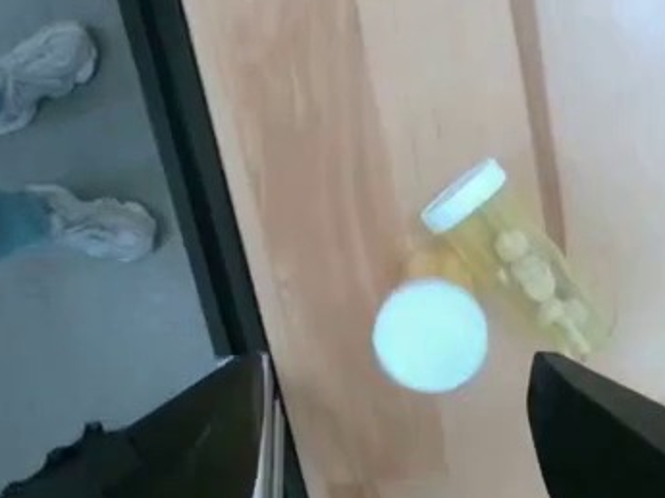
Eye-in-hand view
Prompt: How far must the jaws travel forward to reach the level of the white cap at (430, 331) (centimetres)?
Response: roughly 3.5 cm

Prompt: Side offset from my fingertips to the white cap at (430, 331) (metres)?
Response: 0.011 m to the right

